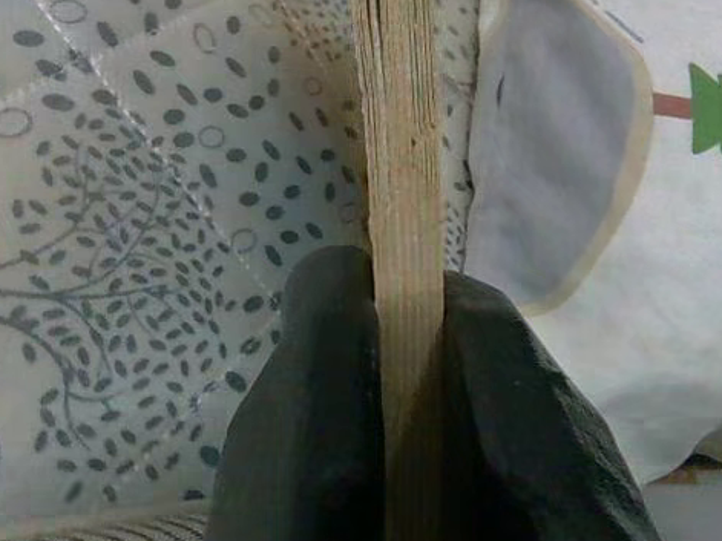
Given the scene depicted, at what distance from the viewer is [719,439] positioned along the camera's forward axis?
0.30m

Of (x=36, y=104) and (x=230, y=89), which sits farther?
(x=230, y=89)

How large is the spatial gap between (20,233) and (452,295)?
12.8 cm

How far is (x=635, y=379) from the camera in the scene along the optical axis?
27.3cm

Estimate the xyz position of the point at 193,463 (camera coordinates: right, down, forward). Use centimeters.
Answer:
(-4.8, 5.5, 18.1)

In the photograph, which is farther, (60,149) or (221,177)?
(221,177)

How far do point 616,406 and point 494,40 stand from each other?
0.20 m

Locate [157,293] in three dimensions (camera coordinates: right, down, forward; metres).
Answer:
(-0.060, 0.007, 0.184)

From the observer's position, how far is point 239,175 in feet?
0.71

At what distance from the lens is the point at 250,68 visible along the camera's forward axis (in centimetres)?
23.1

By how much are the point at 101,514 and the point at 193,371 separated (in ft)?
0.15

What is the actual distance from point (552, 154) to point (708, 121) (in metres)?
0.07

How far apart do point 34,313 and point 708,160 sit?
10.34 inches

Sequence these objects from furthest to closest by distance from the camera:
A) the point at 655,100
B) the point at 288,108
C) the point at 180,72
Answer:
the point at 655,100
the point at 288,108
the point at 180,72

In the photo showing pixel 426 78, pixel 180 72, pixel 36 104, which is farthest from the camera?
pixel 180 72

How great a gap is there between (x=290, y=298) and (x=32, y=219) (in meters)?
0.11

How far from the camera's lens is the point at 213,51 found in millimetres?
220

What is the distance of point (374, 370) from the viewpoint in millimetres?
72

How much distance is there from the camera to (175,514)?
0.572 ft

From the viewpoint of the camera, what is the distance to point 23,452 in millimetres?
152

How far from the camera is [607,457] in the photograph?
64mm

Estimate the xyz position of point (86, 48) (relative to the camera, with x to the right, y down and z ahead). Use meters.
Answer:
(-0.083, -0.067, 0.186)

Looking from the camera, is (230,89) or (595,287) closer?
(230,89)
